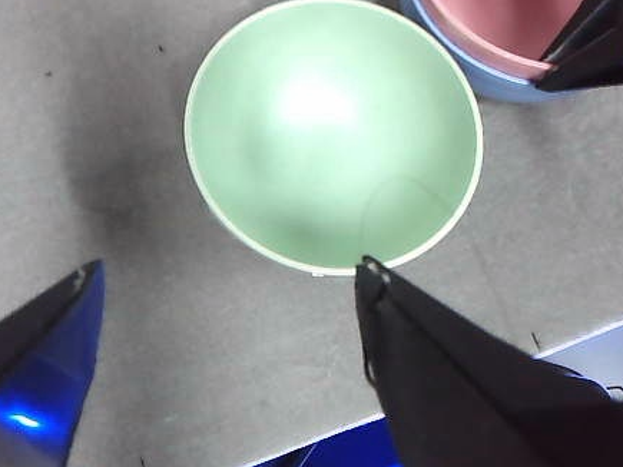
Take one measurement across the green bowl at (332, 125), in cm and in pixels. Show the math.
Real size: about 14.8 cm
Opposite edges: (185, 136), (481, 136)
Size in the image = 481 - 185 = 296 px
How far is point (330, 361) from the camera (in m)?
0.364
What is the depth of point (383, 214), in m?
0.353
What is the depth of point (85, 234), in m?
0.386
